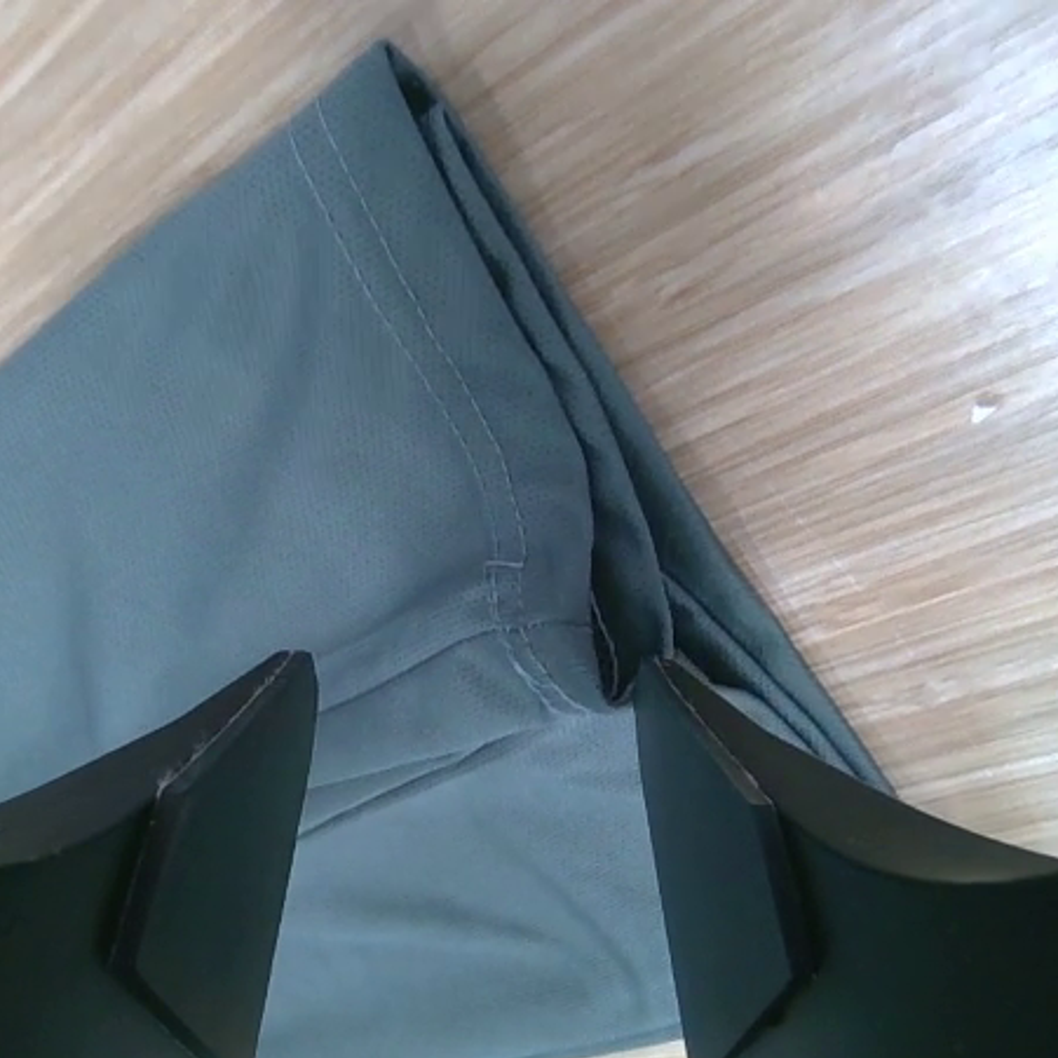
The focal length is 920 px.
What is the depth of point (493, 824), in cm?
21.9
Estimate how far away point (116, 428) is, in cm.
19.0
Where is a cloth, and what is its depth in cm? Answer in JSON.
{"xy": [329, 423], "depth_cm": 17.5}
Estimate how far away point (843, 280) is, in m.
0.142
